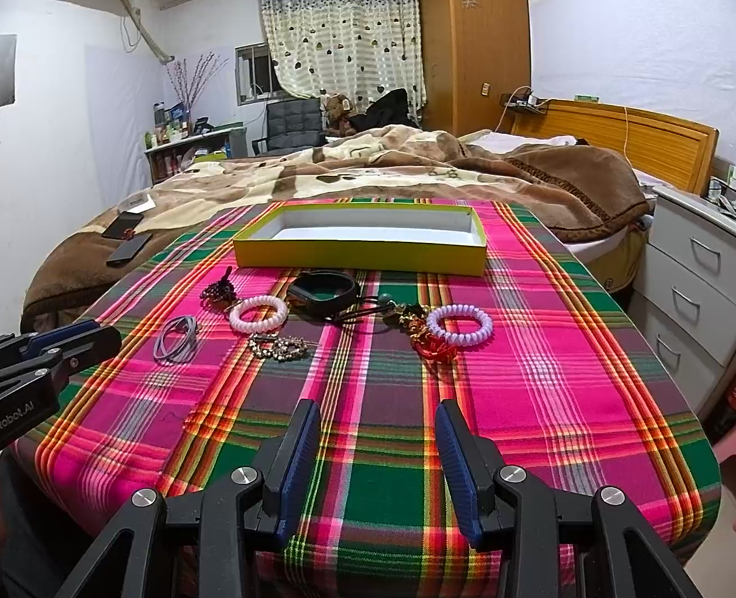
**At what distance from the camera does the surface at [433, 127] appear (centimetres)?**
236.4

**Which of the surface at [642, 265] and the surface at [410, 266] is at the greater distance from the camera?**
surface at [642, 265]

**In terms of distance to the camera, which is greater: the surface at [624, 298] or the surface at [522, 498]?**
surface at [624, 298]

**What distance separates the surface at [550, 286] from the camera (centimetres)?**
32.4

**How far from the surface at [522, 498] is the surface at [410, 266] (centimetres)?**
30.0

